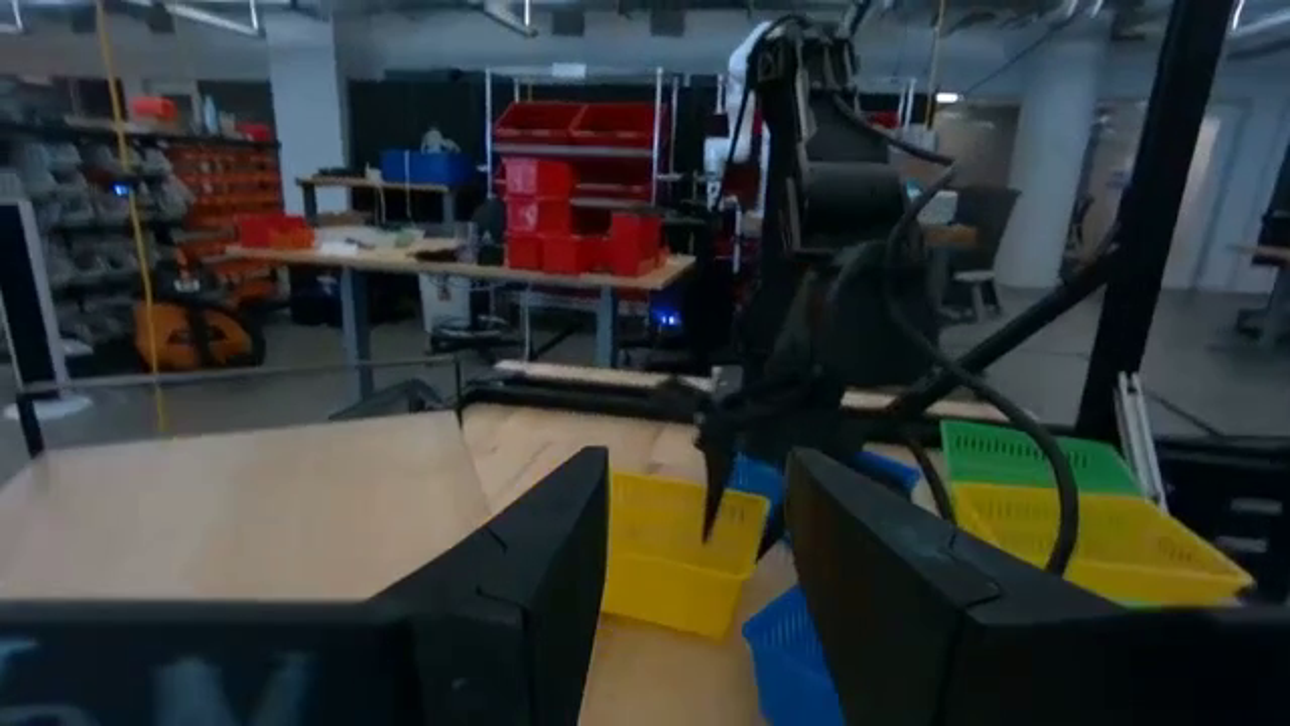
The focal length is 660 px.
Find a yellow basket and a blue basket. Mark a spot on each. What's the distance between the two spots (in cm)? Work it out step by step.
Yellow basket: pixel (674, 575), depth ≈ 42.5 cm
Blue basket: pixel (795, 684), depth ≈ 33.2 cm
Difference in the image plane ≈ 6.4 cm
Depth difference = 42.5 - 33.2 = 9.3 cm
Straight-line distance = sqrt(difference in the image plane^2 + depth difference^2) = sqrt(6.4^2 + 9.3^2) = 11.3 cm
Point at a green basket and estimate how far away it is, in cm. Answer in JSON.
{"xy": [992, 452], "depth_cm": 65.7}
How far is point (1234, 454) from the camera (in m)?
0.716
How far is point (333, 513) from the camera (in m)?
0.274
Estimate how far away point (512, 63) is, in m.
4.620
